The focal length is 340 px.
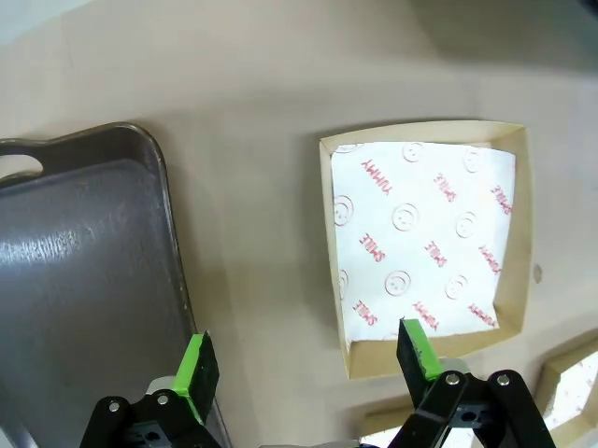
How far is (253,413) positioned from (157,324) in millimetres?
102

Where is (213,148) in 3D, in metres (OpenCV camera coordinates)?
(-0.051, -0.048, 0.194)

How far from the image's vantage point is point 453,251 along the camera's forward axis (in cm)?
21.2

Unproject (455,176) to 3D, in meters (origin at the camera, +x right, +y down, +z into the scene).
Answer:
(0.101, -0.034, 0.201)

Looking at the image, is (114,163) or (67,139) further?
(114,163)

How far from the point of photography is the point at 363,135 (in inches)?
7.40

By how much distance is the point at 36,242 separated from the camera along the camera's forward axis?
19.8cm

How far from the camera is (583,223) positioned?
0.213 m

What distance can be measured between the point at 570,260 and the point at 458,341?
125 millimetres

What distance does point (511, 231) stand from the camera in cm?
20.9

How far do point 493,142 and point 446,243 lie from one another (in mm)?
77

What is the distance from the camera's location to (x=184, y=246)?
20.6 centimetres

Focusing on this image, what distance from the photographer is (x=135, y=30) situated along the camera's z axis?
6.94 inches

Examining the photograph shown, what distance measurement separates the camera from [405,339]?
0.127 metres

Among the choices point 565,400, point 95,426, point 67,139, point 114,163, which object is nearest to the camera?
point 95,426

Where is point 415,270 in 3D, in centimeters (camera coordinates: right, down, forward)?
(7.7, 2.7, 21.4)

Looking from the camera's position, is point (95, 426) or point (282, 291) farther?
point (282, 291)

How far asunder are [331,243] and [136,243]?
4.82 inches

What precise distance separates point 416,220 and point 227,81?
0.145 m

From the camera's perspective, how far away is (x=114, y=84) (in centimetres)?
18.3

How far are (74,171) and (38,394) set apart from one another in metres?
0.225

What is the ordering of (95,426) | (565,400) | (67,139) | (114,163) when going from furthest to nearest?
(565,400), (114,163), (67,139), (95,426)

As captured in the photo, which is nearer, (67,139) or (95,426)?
(95,426)
